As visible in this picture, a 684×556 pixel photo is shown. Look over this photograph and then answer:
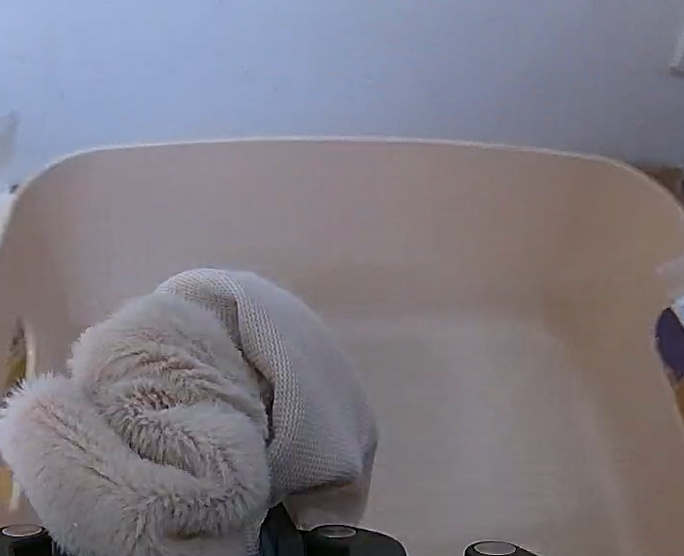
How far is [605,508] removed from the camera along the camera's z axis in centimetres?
26.6

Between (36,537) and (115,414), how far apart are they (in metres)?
0.025

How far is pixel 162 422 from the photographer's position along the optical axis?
0.089 m

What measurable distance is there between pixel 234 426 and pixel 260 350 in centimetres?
1.6

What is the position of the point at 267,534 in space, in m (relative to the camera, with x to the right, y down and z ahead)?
(-0.011, 0.044, 0.098)

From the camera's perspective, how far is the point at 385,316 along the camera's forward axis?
12.07 inches

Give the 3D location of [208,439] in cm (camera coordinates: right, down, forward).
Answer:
(-2.0, 2.5, 9.0)

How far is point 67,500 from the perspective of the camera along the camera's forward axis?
80 mm

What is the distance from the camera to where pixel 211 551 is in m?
0.087

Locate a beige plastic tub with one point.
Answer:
(457, 233)

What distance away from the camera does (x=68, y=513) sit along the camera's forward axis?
7.9cm

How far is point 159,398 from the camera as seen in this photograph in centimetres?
9.3

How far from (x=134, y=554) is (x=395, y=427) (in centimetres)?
20.6

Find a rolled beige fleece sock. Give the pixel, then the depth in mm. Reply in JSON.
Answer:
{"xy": [184, 408], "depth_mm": 93}

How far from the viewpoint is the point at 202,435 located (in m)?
0.090
